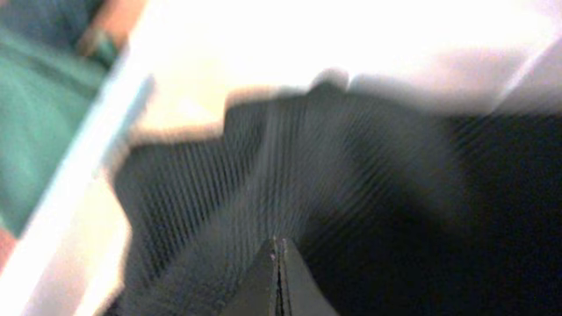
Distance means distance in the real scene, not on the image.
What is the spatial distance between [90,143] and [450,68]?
0.36 meters

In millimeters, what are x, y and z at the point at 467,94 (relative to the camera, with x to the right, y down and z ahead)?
(157, -52, 234)

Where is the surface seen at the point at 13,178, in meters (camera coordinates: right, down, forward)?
(-0.235, 0.019, 0.251)

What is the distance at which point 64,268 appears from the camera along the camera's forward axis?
0.27 metres

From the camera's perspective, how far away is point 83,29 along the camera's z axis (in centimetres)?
35.3

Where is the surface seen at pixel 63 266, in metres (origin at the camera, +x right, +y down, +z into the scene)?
(-0.207, 0.106, 0.272)

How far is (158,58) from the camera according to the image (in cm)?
32.3

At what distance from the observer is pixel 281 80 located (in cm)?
27.7

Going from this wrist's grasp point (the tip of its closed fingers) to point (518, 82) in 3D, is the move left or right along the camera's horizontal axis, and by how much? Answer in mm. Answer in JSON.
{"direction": "right", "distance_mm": 194}

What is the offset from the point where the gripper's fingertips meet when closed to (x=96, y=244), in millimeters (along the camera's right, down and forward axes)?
(-175, 49, 177)

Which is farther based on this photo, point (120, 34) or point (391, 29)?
point (120, 34)

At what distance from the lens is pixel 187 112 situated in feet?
0.95

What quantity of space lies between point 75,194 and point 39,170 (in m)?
0.05

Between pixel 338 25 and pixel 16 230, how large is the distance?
0.36 metres

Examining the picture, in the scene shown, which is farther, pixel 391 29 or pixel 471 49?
pixel 391 29

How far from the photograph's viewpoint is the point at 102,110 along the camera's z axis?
31.9 cm

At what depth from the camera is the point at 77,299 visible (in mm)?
259

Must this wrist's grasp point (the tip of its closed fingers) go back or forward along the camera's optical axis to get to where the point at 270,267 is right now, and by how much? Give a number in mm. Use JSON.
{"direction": "back", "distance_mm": 22}

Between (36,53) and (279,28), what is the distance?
0.23 metres

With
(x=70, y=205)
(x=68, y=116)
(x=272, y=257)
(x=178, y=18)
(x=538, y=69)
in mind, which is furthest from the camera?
(x=178, y=18)

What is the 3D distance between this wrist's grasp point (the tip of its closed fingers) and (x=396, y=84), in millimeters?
212

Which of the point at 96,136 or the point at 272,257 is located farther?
the point at 96,136

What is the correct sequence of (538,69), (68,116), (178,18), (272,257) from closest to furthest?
(272,257), (538,69), (68,116), (178,18)

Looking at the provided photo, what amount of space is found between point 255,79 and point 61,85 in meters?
0.17

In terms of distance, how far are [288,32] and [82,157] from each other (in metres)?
0.26

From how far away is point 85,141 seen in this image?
1.018 ft

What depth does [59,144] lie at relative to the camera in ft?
0.84
